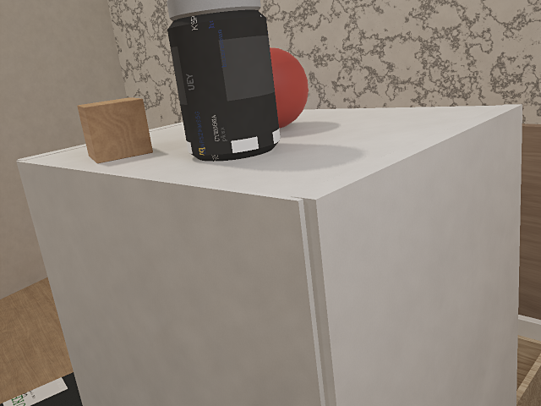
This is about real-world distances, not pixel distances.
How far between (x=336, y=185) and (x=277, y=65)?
20.4cm

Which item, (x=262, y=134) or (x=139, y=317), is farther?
(x=139, y=317)

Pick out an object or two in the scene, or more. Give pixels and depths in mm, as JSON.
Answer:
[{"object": "jar", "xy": [223, 78], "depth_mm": 332}]

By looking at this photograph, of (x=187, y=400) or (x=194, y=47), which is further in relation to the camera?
(x=187, y=400)

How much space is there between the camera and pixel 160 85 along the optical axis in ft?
13.972

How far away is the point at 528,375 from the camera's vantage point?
0.657m

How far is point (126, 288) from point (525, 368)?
0.627m

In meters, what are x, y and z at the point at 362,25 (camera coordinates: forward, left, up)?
(3.168, -0.578, 1.116)

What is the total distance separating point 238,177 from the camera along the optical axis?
0.989 ft

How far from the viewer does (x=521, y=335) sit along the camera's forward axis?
741 mm

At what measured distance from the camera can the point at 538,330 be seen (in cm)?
72.1

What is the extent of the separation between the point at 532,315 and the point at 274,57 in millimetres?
703

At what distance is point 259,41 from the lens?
1.114 ft

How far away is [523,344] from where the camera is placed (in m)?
0.734

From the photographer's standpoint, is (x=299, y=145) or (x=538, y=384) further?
(x=538, y=384)

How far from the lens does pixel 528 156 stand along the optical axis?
79.9cm

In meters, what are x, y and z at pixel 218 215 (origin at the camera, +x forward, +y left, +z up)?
(0.285, 0.030, -0.007)

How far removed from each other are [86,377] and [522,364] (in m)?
0.610
